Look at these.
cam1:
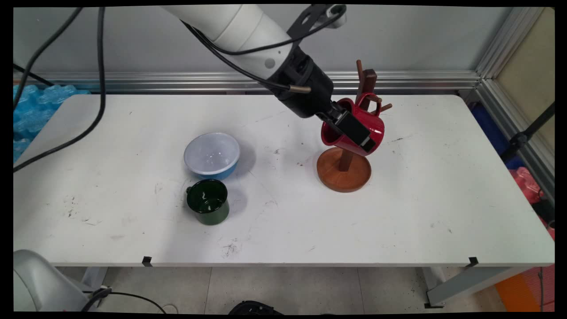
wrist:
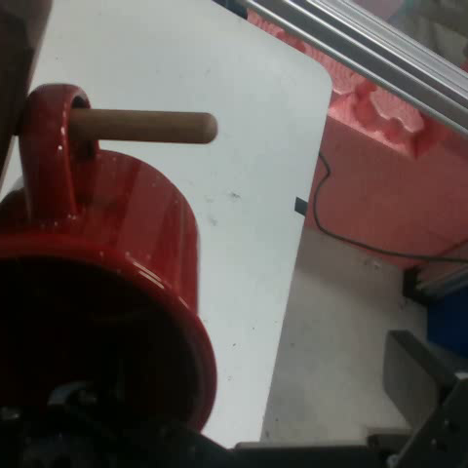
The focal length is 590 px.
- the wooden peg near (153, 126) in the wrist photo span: 0.043 m
